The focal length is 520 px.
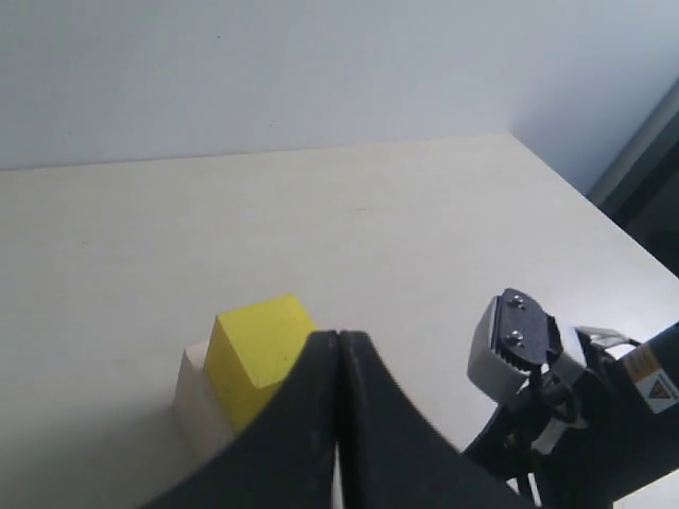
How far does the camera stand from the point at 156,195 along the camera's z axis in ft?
2.03

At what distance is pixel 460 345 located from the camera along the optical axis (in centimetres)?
58.5

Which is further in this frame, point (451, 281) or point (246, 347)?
point (451, 281)

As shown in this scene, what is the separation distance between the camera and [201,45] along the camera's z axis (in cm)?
59.3

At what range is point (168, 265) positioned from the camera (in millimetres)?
546

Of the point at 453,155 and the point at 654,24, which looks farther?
the point at 654,24

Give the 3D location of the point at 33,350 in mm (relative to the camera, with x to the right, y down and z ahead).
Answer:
(-253, 100, 439)

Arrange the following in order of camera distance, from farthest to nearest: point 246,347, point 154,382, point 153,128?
point 153,128
point 154,382
point 246,347

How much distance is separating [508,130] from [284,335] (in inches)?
32.22

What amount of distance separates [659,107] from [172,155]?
3.988ft

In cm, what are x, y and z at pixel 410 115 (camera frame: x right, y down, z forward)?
(11.8, -18.9, 85.2)

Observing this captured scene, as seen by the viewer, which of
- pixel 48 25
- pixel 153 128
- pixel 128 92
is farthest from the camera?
pixel 153 128

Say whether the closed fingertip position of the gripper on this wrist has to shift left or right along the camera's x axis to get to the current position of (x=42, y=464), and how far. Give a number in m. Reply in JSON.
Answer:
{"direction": "left", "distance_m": 0.214}

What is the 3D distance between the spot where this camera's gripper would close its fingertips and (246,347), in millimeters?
228

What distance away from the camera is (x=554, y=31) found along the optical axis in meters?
0.88

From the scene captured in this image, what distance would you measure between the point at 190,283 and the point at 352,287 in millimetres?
180

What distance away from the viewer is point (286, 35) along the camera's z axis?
64.0 cm

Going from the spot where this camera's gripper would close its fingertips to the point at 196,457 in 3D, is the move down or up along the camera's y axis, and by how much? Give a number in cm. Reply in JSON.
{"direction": "down", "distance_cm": 14.6}

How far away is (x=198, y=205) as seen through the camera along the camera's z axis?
628 millimetres

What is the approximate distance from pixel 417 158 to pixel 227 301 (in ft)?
1.49

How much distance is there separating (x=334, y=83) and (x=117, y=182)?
0.32 metres

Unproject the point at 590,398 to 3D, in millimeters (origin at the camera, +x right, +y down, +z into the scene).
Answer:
(137, 91, 286)

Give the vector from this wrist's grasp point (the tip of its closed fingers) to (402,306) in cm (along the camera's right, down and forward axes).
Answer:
(7.4, 5.6, 48.2)

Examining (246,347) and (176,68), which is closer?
(246,347)

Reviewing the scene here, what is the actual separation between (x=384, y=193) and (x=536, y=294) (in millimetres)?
247

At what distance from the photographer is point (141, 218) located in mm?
583

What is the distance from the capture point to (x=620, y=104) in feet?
3.88
